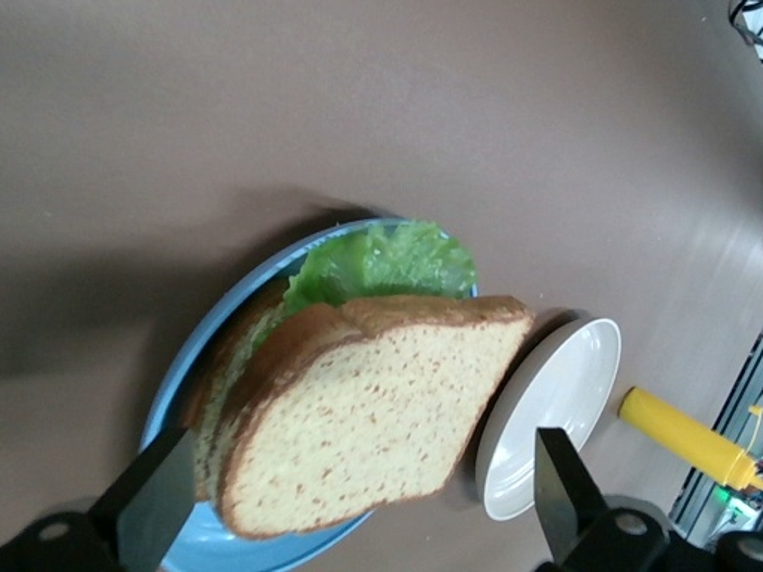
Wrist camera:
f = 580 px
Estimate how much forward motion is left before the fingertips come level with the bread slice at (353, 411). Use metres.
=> I'd say 0.060 m.
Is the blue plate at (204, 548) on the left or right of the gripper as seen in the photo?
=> It's left for the blue plate at (204, 548).
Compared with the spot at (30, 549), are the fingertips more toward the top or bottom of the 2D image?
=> The fingertips are closer to the top edge than the spot at (30, 549).
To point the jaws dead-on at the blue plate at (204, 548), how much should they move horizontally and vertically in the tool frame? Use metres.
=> Go 0.083 m to the left and 0.100 m down.
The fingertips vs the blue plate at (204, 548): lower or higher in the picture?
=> In the picture, the fingertips appear higher than the blue plate at (204, 548).
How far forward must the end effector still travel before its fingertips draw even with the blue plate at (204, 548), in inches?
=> 3.8 in more.
